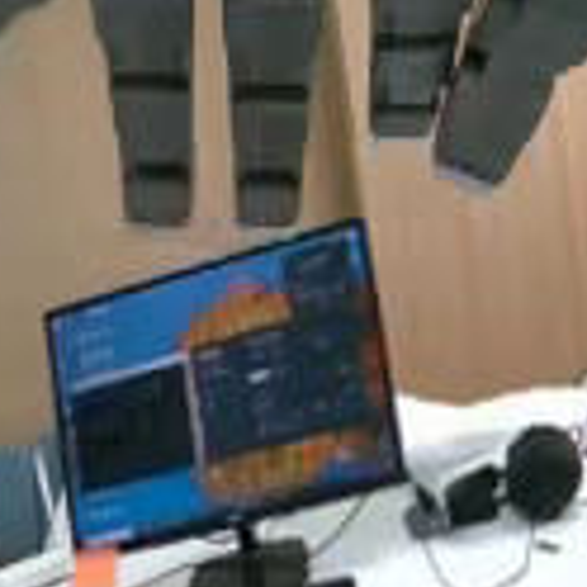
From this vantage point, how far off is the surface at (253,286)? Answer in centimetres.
105 centimetres, roughly.
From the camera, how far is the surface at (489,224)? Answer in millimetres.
The surface at (489,224) sits about 2632 millimetres away.
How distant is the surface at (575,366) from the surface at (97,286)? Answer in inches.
Around 76 inches, point to point.
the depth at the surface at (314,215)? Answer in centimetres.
The depth is 268 centimetres.
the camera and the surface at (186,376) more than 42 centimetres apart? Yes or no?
yes
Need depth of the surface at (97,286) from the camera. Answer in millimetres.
2594 millimetres.
